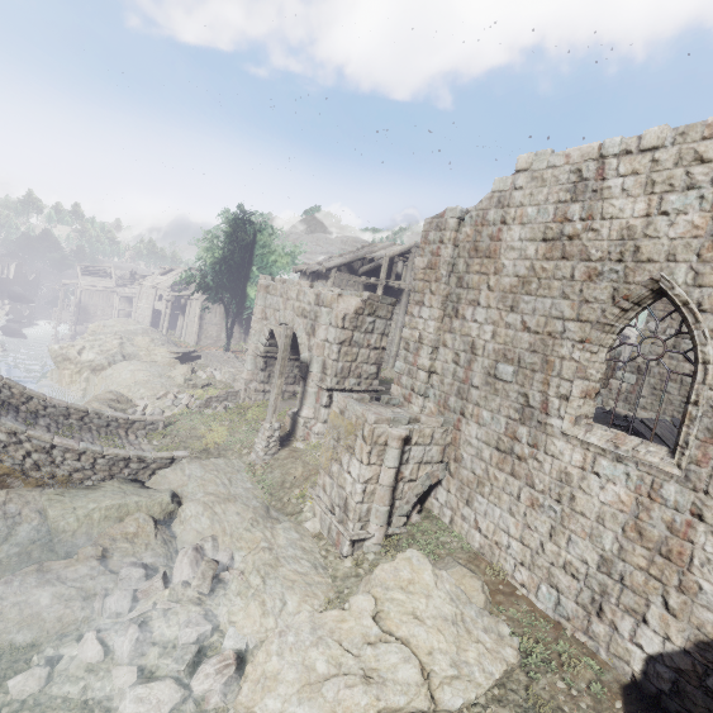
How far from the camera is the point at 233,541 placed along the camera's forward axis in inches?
422

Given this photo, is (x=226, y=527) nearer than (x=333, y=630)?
No

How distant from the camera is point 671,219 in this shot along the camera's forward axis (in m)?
7.46

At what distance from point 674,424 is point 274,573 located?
11789 millimetres

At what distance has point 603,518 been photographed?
7.92 m

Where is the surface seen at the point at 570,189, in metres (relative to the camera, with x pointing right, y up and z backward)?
(4.65, 3.65, -9.04)

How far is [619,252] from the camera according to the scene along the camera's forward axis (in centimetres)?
812

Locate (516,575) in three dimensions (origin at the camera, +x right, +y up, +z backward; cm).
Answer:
(351, -485, -915)

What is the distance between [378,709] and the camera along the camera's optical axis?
5.65 m

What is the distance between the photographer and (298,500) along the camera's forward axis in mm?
12246

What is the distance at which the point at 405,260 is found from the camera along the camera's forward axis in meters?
33.0

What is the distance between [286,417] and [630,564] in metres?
12.4

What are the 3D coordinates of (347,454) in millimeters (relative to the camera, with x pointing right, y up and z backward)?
(-255, -2516, -10463)

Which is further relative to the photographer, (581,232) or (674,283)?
(581,232)

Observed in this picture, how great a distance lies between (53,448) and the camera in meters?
11.6

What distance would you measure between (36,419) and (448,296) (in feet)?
47.5

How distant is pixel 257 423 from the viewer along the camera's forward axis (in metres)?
17.2

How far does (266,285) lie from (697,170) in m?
16.1

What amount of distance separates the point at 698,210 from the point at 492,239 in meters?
4.17

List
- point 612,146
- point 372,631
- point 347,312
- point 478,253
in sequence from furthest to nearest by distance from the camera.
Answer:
point 347,312
point 478,253
point 612,146
point 372,631

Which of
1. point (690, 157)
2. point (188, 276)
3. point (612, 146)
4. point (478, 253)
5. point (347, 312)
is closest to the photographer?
point (690, 157)

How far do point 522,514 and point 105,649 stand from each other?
893 cm

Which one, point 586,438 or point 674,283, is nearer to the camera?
point 674,283
